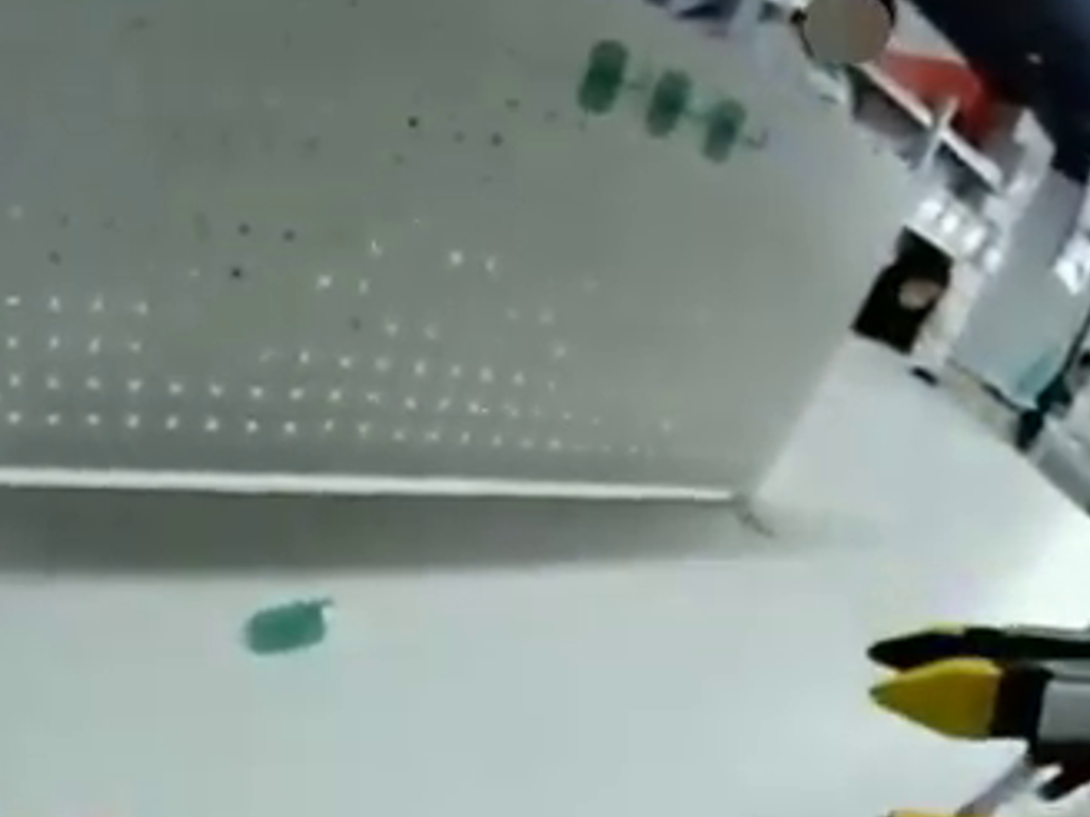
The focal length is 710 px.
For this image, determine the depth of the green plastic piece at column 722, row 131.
413 mm
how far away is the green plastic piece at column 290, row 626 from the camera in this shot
374 mm
